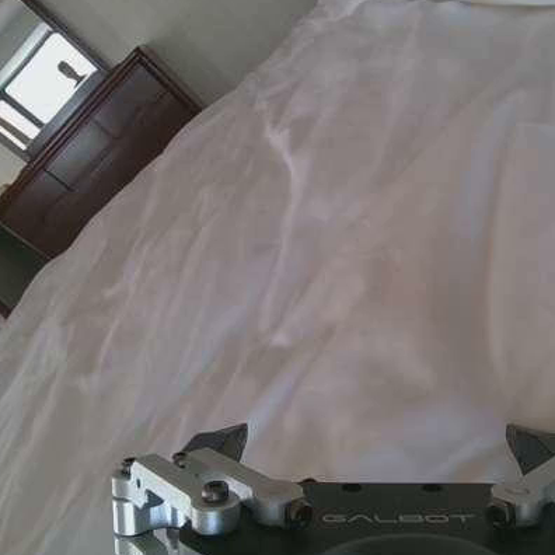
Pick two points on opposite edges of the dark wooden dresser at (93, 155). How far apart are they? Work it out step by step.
Actual span: about 113.5 cm
Edges: (17, 237), (169, 76)
Span in pixels = sqrt((169 - 17)^2 + (237 - 76)^2) = 221 px
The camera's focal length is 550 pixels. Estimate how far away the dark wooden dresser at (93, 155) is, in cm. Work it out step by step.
Depth = focal length * actual span / span in pixels = 550 * 113.5 / 221 = 282.5 cm
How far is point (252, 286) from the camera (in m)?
0.453
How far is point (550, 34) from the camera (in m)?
0.343
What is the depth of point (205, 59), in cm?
309.3
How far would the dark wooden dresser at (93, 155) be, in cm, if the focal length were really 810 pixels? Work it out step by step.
Depth = focal length * actual span / span in pixels = 810 * 113.5 / 221 = 416.0 cm
